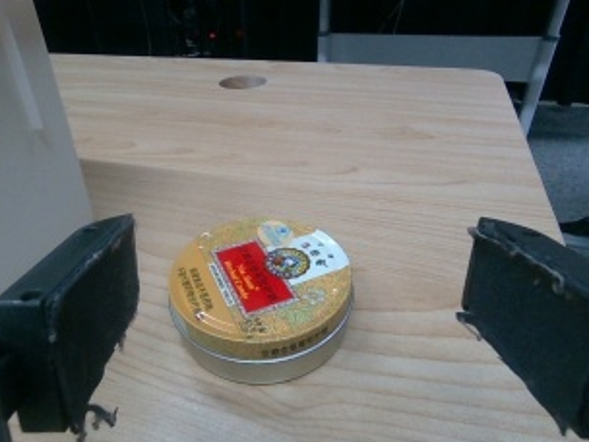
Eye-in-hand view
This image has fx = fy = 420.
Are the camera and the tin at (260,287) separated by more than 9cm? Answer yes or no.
yes

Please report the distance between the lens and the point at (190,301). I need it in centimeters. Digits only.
15.0

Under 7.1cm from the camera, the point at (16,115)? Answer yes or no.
no

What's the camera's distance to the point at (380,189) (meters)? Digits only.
0.262

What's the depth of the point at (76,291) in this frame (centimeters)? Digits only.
6.7

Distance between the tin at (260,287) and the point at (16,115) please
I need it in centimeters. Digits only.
11.4

